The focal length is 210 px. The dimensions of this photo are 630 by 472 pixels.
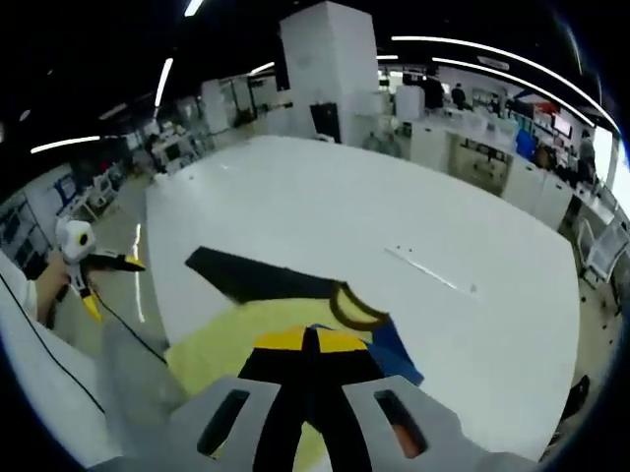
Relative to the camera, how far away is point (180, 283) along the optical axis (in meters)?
0.501

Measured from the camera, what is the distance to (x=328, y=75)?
2.161 m

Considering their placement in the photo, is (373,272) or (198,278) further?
(198,278)

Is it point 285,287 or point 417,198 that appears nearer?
point 285,287

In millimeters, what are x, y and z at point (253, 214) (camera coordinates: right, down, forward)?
(-203, -76, 717)

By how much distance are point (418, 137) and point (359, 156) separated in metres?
1.384

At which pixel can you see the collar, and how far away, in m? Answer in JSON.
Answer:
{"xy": [354, 307], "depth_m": 0.400}

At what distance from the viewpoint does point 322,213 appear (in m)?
0.665

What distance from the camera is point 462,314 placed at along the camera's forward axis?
33.5 centimetres

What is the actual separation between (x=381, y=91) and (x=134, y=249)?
107.65 inches

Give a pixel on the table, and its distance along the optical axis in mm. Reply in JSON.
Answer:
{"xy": [428, 270], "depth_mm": 438}

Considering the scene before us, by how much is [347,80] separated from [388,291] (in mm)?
2837

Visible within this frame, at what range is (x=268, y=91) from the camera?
14.836 feet

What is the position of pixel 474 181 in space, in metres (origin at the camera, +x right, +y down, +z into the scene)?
(2.355, -0.793, 2.248)

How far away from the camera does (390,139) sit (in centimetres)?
238.4

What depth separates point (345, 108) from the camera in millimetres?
2380

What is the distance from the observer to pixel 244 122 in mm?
5045

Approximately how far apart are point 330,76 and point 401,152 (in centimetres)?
139.0

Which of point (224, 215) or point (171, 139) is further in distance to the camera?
point (171, 139)
